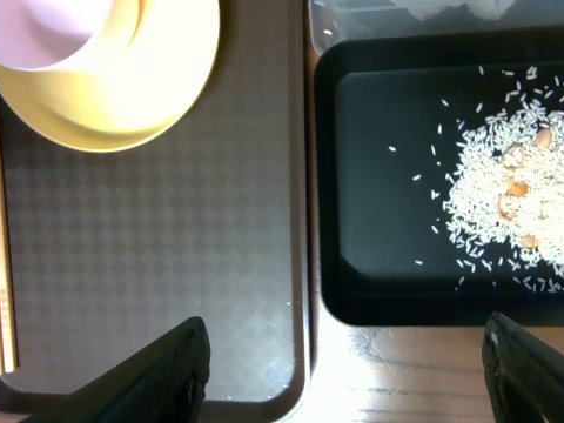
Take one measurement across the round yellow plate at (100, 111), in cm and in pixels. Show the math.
Actual size: about 15.9 cm
Opposite edges: (22, 118), (216, 43)
Apparent size = sqrt((216 - 22)^2 + (118 - 43)^2) = 208 px
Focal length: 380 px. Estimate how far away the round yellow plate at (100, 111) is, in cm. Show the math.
Distance = focal length * actual size / apparent size = 380 * 15.9 / 208 = 29.0 cm
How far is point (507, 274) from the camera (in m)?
0.282
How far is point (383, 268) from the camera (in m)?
0.291
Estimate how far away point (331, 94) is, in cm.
28.3
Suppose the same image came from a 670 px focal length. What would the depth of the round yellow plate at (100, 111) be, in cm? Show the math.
Distance = focal length * actual size / apparent size = 670 * 15.9 / 208 = 51.2 cm
